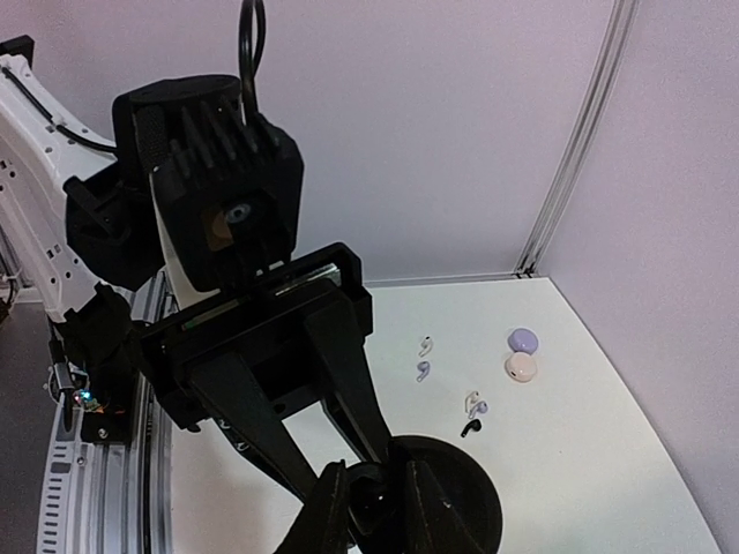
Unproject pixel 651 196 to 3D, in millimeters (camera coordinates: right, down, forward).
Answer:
(446, -126, 509)

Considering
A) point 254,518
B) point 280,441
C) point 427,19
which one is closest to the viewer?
point 280,441

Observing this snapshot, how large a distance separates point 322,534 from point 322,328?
0.266 ft

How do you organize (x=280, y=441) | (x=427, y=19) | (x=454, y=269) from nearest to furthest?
1. (x=280, y=441)
2. (x=427, y=19)
3. (x=454, y=269)

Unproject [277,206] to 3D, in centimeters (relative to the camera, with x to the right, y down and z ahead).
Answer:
(-2.4, -1.8, 9.7)

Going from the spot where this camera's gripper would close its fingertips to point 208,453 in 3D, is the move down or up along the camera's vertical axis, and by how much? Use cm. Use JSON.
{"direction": "down", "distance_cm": 15.3}

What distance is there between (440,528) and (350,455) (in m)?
0.404

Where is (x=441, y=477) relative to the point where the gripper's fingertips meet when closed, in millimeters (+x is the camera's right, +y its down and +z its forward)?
(18, 1, 2)

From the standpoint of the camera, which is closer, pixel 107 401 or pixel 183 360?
pixel 183 360

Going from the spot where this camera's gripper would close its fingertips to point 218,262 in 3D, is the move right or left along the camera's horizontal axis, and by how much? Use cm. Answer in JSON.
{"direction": "left", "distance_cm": 4.3}

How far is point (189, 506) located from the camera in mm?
345

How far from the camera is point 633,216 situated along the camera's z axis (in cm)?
55.1

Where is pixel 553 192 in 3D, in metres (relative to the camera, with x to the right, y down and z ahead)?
(0.357, -0.164, 0.705)

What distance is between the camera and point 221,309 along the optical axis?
0.467 feet

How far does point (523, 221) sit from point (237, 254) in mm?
736

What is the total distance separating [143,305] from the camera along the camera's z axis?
55.0 cm

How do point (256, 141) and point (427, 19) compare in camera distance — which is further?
point (427, 19)

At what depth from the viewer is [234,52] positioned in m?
0.421

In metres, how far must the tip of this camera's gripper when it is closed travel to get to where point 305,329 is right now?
0.060

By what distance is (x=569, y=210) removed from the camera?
0.698 m

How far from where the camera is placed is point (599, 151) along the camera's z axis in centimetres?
60.2

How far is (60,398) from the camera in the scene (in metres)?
0.396

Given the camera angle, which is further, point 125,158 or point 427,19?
point 427,19

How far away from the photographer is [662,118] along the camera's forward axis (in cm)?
46.5

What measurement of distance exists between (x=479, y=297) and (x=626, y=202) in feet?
1.025

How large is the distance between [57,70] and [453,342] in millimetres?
699

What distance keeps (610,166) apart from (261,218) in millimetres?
683
